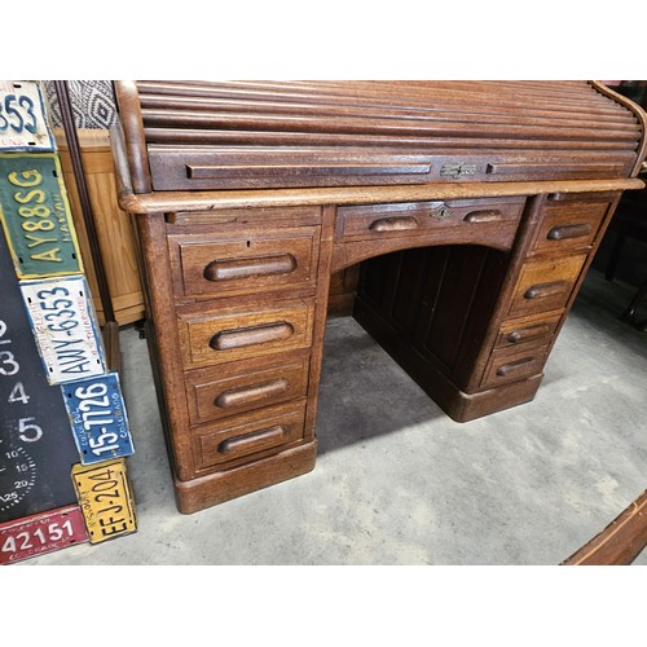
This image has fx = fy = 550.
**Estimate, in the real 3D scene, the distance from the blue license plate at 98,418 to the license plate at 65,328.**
approximately 1.2 feet

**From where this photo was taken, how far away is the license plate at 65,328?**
approximately 5.5 feet

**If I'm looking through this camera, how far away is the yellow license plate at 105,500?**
approximately 6.7 feet

